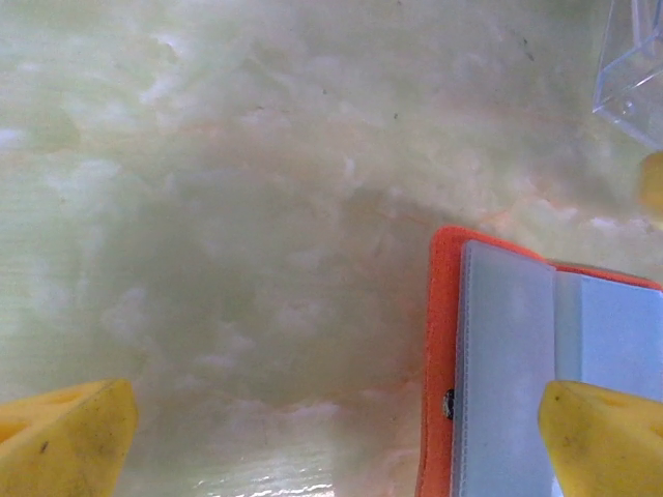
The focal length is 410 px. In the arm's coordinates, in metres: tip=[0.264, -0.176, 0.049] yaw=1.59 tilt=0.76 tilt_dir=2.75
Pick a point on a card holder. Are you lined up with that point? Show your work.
Card holder: at (508, 352)
Spot straight below the gripper: (295, 359)
Error right in the image ≈ 0.059 m
Error up in the image ≈ 0.003 m
Image right, in the arm's axes = (cos(yaw), sin(yaw)) = (cos(1.59), sin(1.59)) = (-0.019, 1.000)
Image up, in the arm's axes = (-sin(yaw), cos(yaw)) = (-1.000, -0.019)
Move = error right × image right + error up × image up = 0.059 × (-0.019, 1.000) + 0.003 × (-1.000, -0.019) = (-0.004, 0.059) m
Goal = tip + move = (0.264, -0.176) + (-0.004, 0.059) = (0.260, -0.117) m
Distance to move = √((-0.004)² + 0.059²) = 0.059 m
Lined up (within 0.02 m)? 0.059 ≥ 0.02, so no
